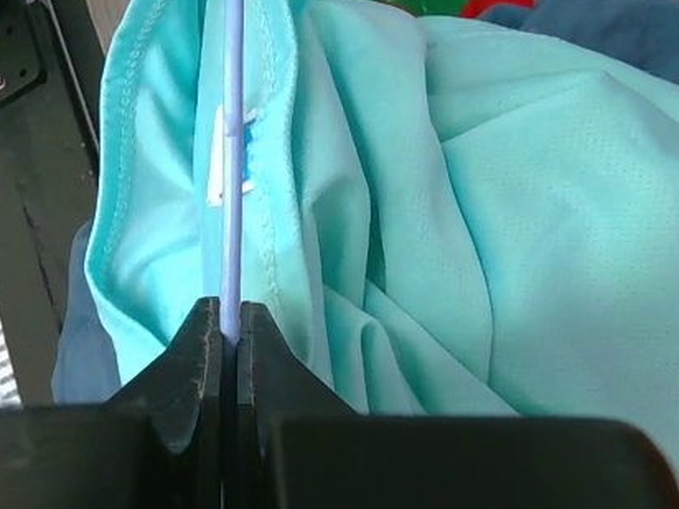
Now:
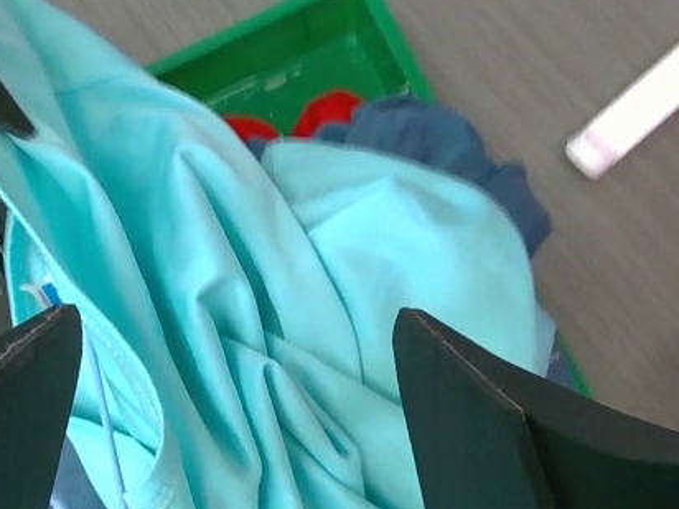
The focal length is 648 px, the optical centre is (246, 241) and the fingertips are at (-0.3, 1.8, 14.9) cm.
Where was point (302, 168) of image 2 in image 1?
[454, 52]
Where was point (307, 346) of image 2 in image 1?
[416, 314]
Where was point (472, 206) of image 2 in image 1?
out of view
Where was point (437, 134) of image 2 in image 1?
[665, 35]
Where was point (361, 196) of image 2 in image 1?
[542, 96]
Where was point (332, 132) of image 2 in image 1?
[504, 15]
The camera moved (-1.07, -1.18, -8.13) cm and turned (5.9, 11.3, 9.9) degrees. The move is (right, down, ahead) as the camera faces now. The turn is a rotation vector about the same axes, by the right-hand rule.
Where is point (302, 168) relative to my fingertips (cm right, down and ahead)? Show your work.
Same point in image 1: (454, 52)
Lens distortion: small
Corrected for the turn = (454, 52) rotated by (-5.9, -11.3, -9.9) degrees = (290, 108)
Shift in y = 108 - 168 = -60 px
Pixels from centre = 108 - 241 = -133 px
Depth = (focal length * move down - pixels from centre * move ahead) / shift = (648 * (-1.18) - (-133) * (-8.13)) / (-60) = (-764.64 - 1081.29) / (-60) = -1845.93 / (-60) = 30.8 cm
Right of the camera = (x - centre x) * depth / focal length = (302 - 246) * 30.8 / 648 = 2.7 cm
Down from the camera = (y - centre y) * depth / focal length = (168 - 241) * 30.8 / 648 = -3.5 cm
From the fingertips = (right, down, depth) - fingertips = (2.7, -3.5, 30.8) - (-0.3, 1.8, 14.9) = (3.0, -5.3, 15.9) cm
Would the fingertips close on that exact spot? no
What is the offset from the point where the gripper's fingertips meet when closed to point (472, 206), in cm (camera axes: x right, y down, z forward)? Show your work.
Same point in image 1: out of view, so can't triangulate
Depth by eye ~ 26.7 cm
Right of the camera = (x - centre x) * depth / focal length = (472 - 246) * 26.7 / 648 = 9.3 cm
Down from the camera = (y - centre y) * depth / focal length = (206 - 241) * 26.7 / 648 = -1.4 cm
From the fingertips = (right, down, depth) - fingertips = (9.3, -1.4, 26.7) - (-0.3, 1.8, 14.9) = (9.6, -3.2, 11.8) cm
Would the fingertips close on that exact spot? no
